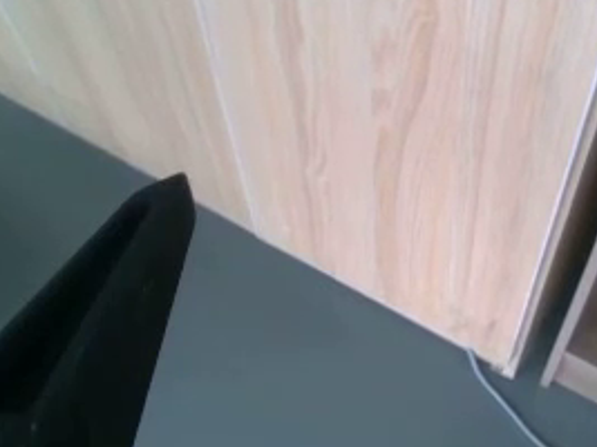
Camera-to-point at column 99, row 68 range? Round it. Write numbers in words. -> one hundred six centimetres
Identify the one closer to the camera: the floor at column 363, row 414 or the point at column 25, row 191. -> the floor at column 363, row 414
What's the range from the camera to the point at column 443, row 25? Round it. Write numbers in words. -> sixty-two centimetres
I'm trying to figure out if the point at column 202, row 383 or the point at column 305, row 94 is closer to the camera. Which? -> the point at column 305, row 94
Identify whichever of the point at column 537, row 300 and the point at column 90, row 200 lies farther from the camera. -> the point at column 90, row 200
